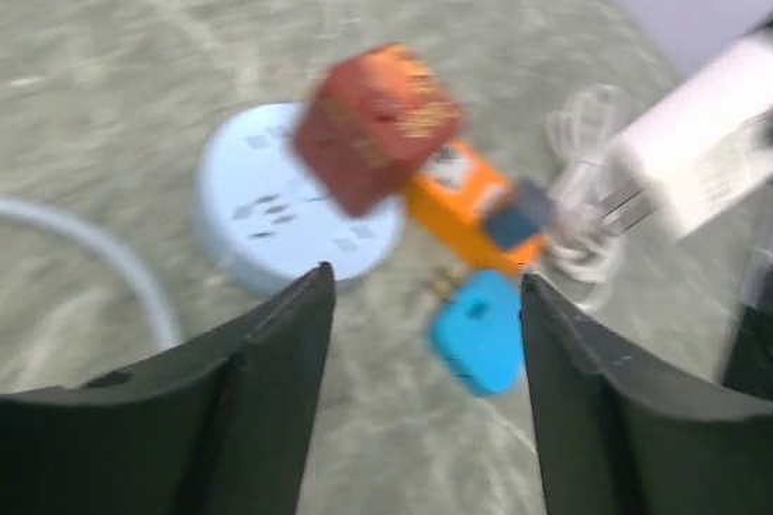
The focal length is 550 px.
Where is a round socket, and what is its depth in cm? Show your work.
Pixel: (254, 213)
Opposite edges: (212, 139), (358, 280)
Size in pixels = sqrt((358 - 212)^2 + (280 - 139)^2) = 203 px
Real size ≈ 9.5 cm
Distance = focal length * real size / size in pixels = 550 * 9.5 / 203 = 25.7 cm
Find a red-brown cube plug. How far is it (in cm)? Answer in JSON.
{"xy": [373, 127], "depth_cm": 23.5}
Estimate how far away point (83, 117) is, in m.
0.258
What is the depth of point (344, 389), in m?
0.268
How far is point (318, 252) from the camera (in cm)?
26.1
